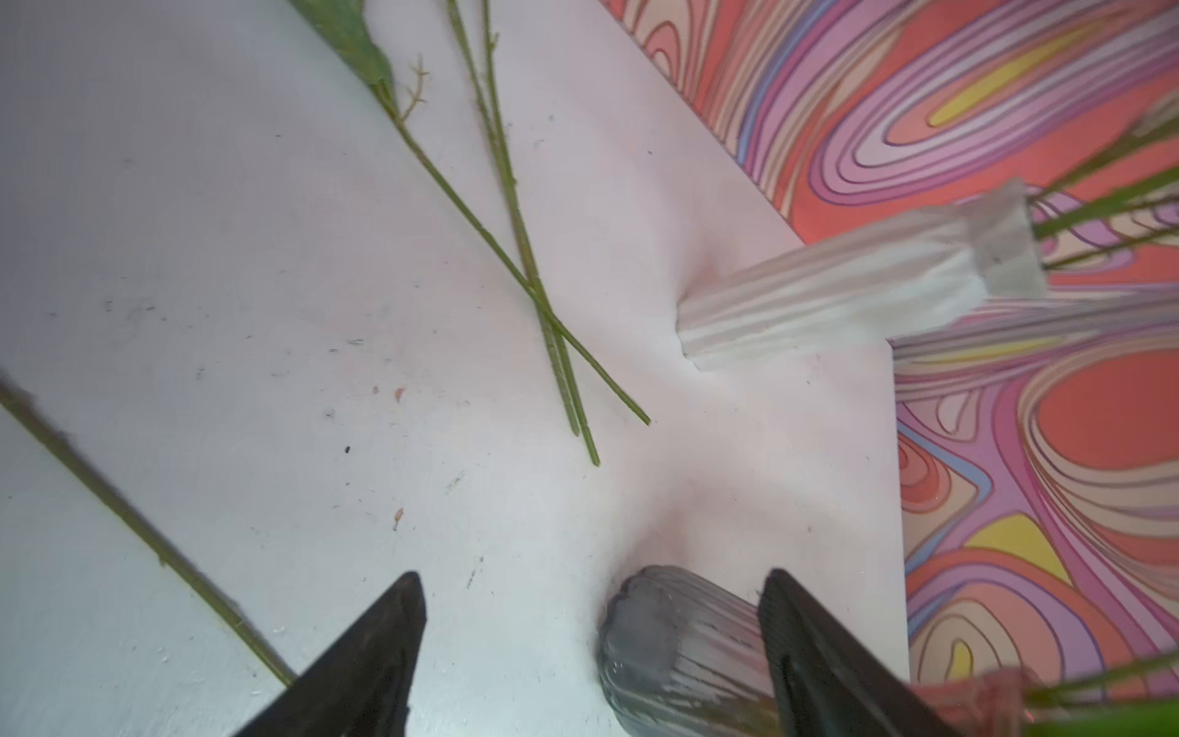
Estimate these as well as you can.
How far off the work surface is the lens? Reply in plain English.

It's 25.4 cm up.

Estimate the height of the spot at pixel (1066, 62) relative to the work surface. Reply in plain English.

It's 27.6 cm up.

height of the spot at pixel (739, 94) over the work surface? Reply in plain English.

It's 3.0 cm up.

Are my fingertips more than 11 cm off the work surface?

Yep

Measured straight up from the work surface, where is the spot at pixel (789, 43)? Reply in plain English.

Its height is 9.6 cm.

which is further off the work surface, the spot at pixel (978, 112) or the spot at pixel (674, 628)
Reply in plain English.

It's the spot at pixel (978, 112).

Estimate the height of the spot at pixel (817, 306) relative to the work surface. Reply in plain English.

It's 12.9 cm up.

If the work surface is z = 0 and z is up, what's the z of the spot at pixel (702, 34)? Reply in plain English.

It's 3.6 cm up.

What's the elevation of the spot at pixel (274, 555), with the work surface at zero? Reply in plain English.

It's 0.0 cm up.

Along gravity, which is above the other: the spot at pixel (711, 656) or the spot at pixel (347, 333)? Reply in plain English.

It's the spot at pixel (711, 656).

